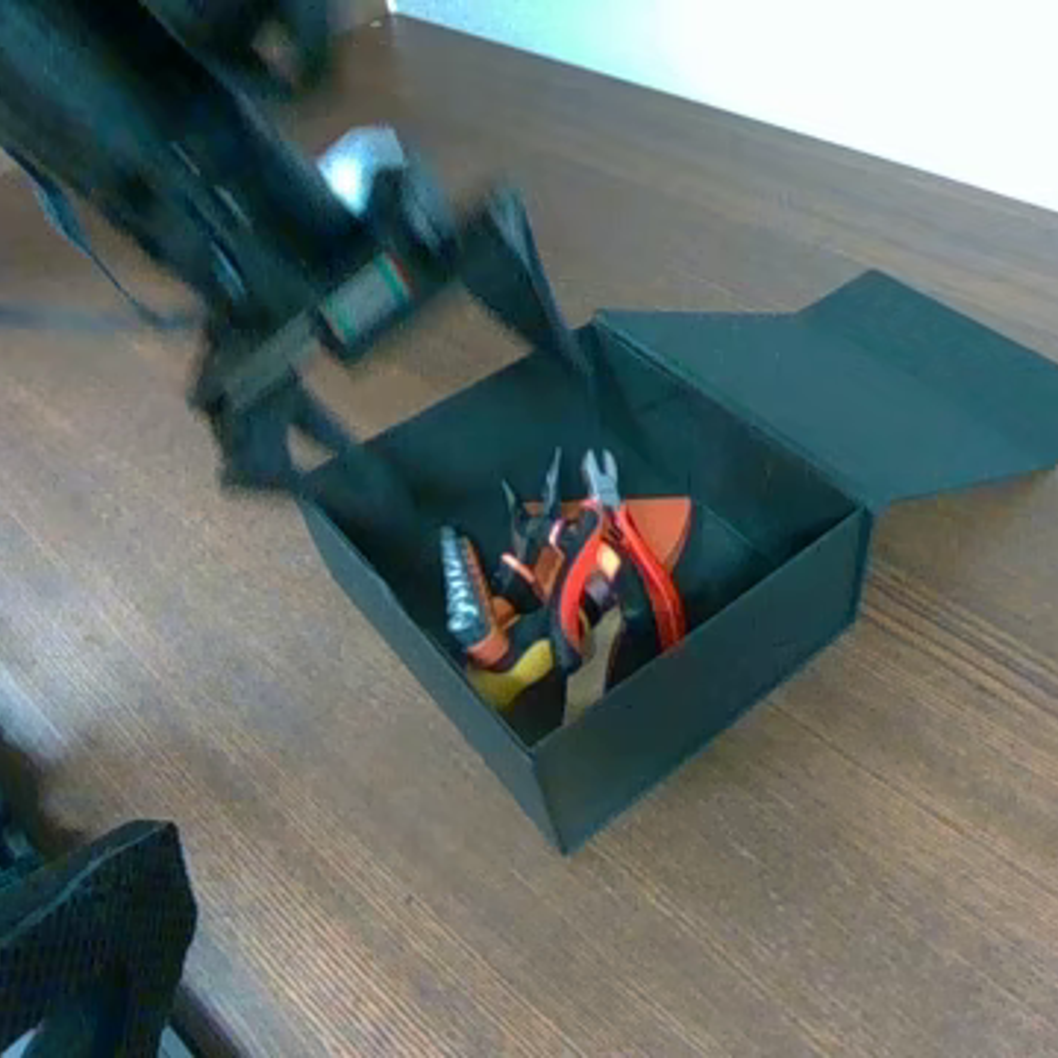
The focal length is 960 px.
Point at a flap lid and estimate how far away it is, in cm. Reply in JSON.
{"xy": [921, 407], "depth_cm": 54.4}
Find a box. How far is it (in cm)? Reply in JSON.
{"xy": [836, 409], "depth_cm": 49.0}
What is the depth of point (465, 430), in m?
0.50
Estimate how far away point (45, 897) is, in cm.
7.4
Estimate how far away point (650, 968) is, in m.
0.37
